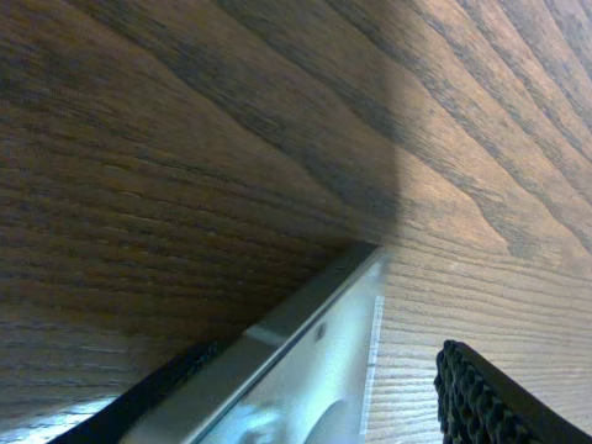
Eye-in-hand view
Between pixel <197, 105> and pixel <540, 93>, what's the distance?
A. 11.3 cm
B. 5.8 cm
A
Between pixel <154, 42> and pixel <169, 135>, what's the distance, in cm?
1.7 cm.
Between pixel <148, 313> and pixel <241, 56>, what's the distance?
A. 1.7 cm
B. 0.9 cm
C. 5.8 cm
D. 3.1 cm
C
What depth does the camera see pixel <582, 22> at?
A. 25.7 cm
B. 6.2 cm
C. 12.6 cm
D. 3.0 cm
C
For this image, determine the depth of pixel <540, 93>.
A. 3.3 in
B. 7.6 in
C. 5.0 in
C
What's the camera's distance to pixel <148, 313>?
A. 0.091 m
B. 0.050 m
A
